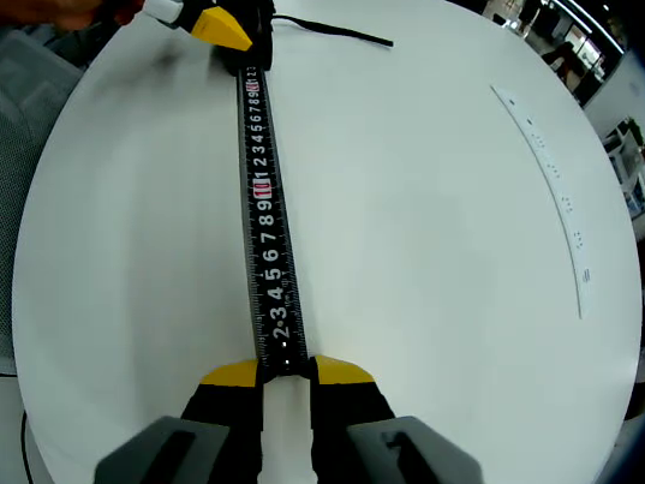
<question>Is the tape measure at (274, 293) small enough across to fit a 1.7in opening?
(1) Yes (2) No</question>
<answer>(1)</answer>
